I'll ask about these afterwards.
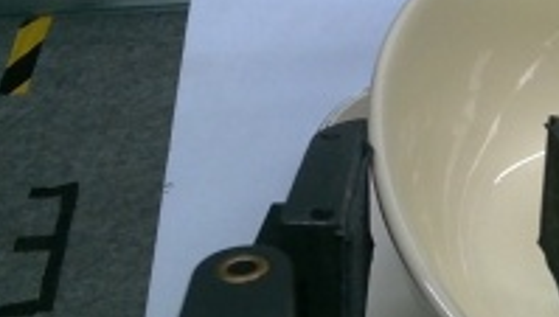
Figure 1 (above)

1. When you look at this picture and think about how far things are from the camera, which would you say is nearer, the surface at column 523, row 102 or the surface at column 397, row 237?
The surface at column 397, row 237
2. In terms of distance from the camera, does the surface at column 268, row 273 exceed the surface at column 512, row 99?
Nope
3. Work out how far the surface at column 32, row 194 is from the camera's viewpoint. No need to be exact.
96 cm
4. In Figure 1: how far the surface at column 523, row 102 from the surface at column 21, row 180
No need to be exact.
94 cm
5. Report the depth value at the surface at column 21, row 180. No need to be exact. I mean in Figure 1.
98 cm
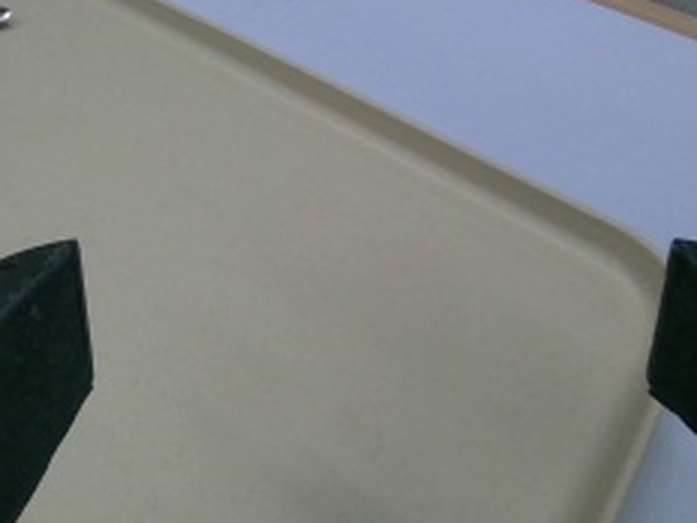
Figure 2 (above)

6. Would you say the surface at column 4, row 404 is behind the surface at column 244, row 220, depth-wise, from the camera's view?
Nope
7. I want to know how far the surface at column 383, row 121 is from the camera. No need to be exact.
25 cm
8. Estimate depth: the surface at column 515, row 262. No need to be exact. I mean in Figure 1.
15 cm
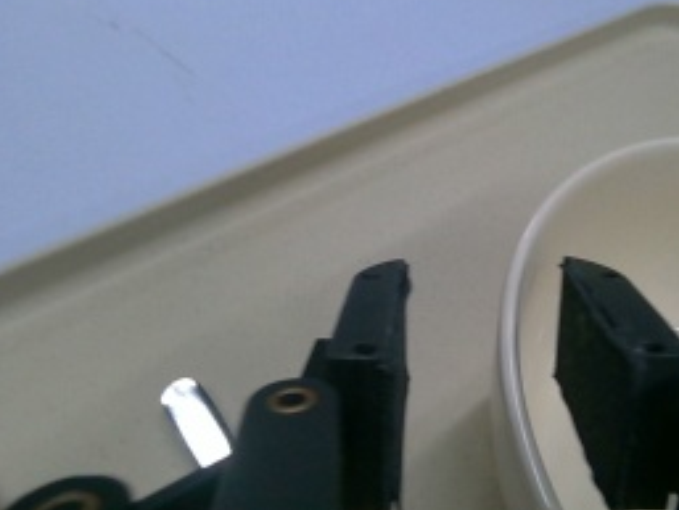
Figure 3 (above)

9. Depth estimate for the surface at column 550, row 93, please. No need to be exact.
23 cm
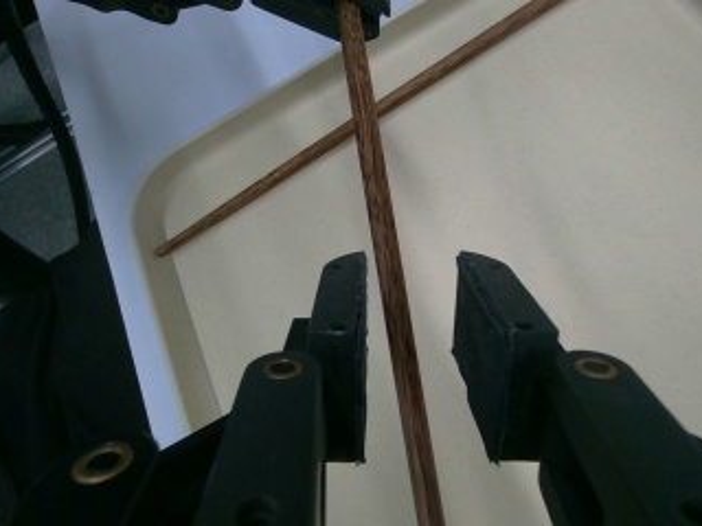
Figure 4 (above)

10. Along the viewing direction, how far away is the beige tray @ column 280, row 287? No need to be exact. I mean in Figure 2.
20 cm
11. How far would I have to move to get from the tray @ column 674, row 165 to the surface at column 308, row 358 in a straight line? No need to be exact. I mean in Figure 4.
17 cm
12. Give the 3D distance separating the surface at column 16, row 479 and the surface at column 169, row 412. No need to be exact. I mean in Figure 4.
17 cm
